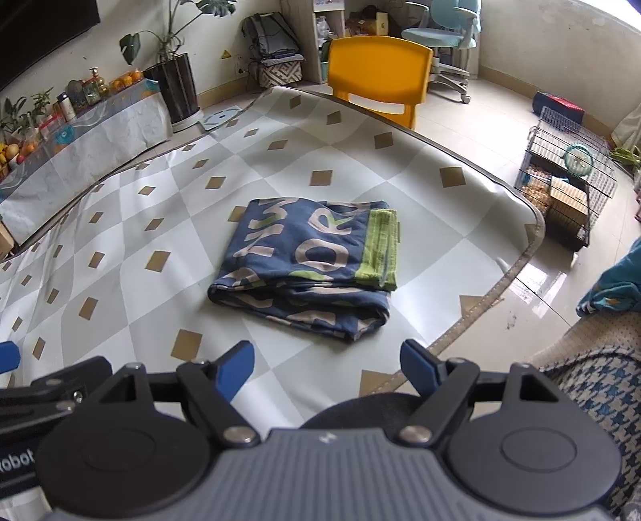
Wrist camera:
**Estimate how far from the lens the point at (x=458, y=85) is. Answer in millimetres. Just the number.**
1434

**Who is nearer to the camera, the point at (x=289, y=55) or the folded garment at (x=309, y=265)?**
folded garment at (x=309, y=265)

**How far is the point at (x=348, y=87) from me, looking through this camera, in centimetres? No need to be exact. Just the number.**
68

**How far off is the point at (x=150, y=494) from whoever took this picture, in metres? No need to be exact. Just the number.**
0.03

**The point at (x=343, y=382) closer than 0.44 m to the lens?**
Yes

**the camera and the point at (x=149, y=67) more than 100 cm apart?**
Yes

